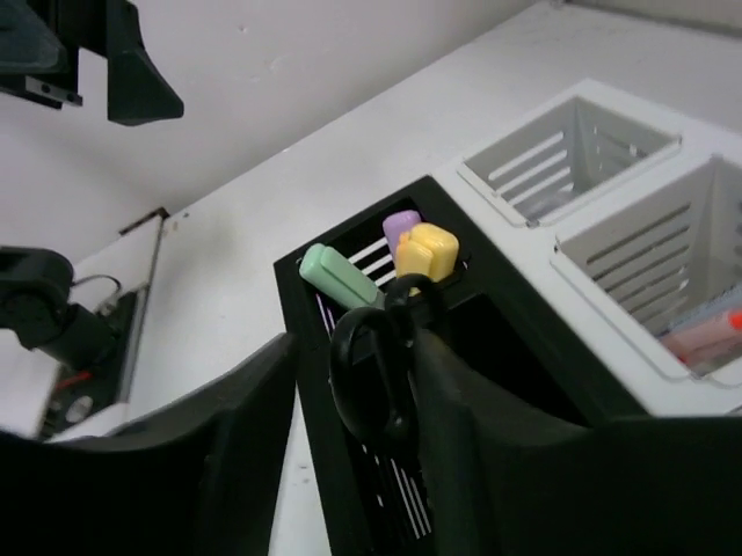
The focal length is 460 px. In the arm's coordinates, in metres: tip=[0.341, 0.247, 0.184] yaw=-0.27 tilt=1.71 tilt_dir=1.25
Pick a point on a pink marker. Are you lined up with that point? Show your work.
Pink marker: at (722, 327)
Spot straight below the gripper: (481, 523)
Offset right in the image: about 0.117 m
Offset up in the image: about 0.009 m
Image right, in the arm's axes = (cos(yaw), sin(yaw)) = (cos(-0.27), sin(-0.27)) = (0.964, -0.267)
Image up, in the arm's axes = (-sin(yaw), cos(yaw)) = (0.267, 0.964)
Move = offset right * image right + offset up * image up = 0.117 * (0.964, -0.267) + 0.009 * (0.267, 0.964) = (0.115, -0.023) m
New position = tip + move = (0.341, 0.247) + (0.115, -0.023) = (0.456, 0.224) m
Length of the move = sqrt(0.115^2 + (-0.023)^2) = 0.117 m
Lined up (within 0.02 m)? 0.117 >= 0.02, so no
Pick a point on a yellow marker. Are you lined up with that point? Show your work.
Yellow marker: at (429, 248)
Spot straight below the gripper: (481, 523)
Offset right in the image: about 0.024 m, after correcting for the viewing angle (in raw pixels, the point is left of the landing spot)
Offset up in the image: about 0.059 m
Image right, in the arm's axes = (cos(yaw), sin(yaw)) = (cos(-0.27), sin(-0.27)) = (0.964, -0.267)
Image up, in the arm's axes = (-sin(yaw), cos(yaw)) = (0.267, 0.964)
Move = offset right * image right + offset up * image up = 0.024 * (0.964, -0.267) + 0.059 * (0.267, 0.964) = (0.039, 0.050) m
New position = tip + move = (0.341, 0.247) + (0.039, 0.050) = (0.380, 0.297) m
Length of the move = sqrt(0.039^2 + 0.050^2) = 0.063 m
Lined up (within 0.02 m)? 0.063 >= 0.02, so no
